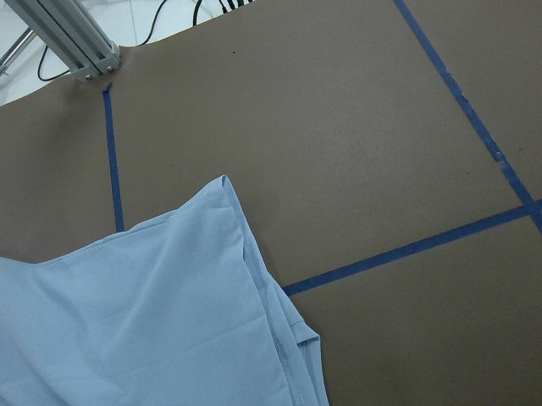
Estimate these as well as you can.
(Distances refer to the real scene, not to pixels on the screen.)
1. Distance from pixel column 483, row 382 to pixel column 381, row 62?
Around 34.1 centimeters.
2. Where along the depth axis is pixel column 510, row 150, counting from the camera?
Around 37.6 centimeters.
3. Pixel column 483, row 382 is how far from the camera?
Around 30.6 centimeters.
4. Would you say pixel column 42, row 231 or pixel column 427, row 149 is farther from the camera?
Pixel column 42, row 231.
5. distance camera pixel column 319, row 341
Around 34.7 centimeters.
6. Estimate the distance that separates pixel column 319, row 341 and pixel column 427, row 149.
Around 21.7 centimeters.
